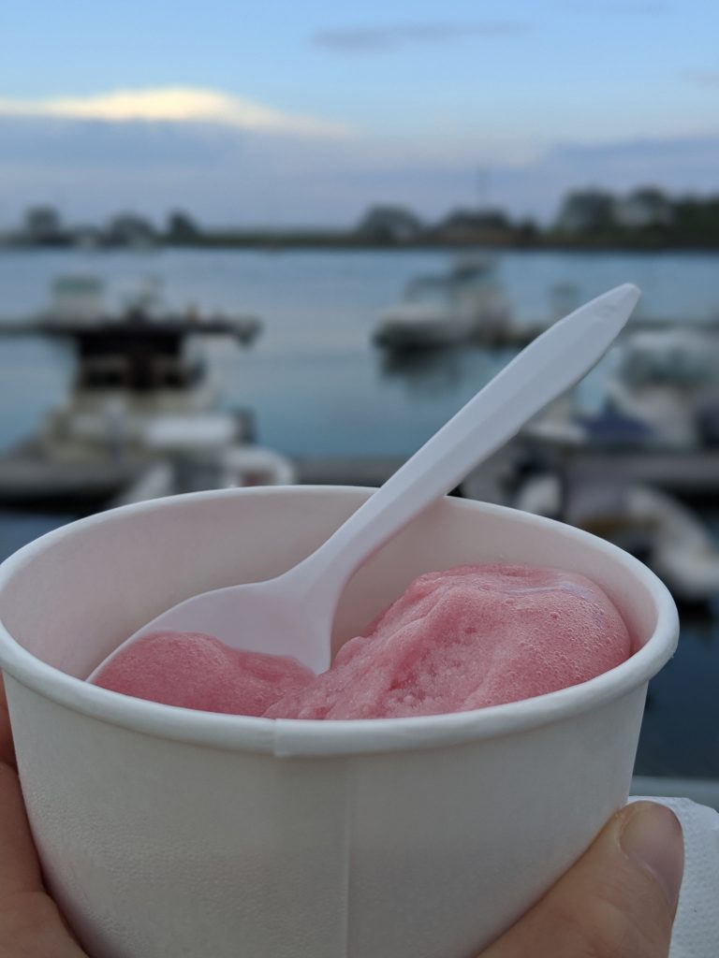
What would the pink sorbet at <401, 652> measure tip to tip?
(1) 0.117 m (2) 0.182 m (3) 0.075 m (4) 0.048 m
3

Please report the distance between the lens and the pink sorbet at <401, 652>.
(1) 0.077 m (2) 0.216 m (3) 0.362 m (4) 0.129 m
2

